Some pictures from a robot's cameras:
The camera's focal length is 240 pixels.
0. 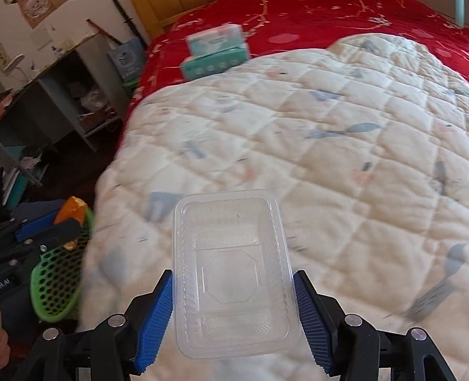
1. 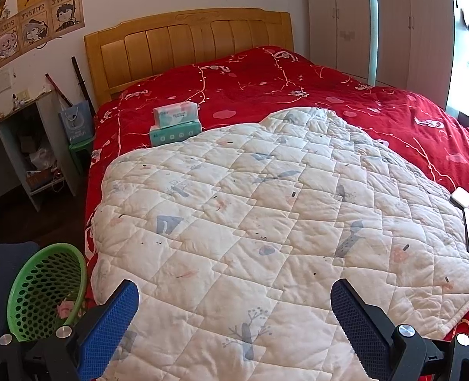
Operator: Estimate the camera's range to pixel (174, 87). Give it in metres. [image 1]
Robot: approx. 1.325 meters
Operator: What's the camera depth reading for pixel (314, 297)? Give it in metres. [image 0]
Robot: approx. 0.084 meters
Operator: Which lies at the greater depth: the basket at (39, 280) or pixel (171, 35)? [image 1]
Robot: pixel (171, 35)
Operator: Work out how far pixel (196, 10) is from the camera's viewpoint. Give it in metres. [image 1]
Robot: approx. 1.504 meters
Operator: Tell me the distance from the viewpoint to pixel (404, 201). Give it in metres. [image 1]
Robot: approx. 0.388 meters
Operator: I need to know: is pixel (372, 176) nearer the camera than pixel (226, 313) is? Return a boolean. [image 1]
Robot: false
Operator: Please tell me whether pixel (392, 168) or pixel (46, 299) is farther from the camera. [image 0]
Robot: pixel (46, 299)
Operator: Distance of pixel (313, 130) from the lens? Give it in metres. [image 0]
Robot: approx. 0.281 meters
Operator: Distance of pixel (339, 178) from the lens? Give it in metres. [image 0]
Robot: approx. 0.229 meters
